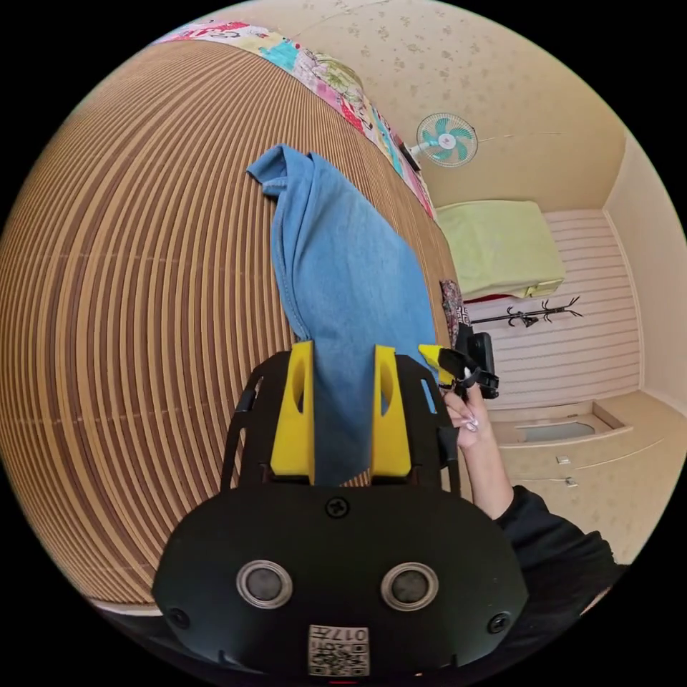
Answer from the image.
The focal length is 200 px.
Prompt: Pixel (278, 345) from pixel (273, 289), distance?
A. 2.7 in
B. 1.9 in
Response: B

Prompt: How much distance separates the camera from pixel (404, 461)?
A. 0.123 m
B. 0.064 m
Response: B

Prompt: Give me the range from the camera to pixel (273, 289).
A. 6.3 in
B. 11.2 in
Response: A

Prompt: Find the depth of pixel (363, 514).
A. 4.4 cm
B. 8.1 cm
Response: A

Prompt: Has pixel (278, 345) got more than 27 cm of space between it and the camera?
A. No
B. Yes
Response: A

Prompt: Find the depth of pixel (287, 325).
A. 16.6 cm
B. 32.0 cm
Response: A

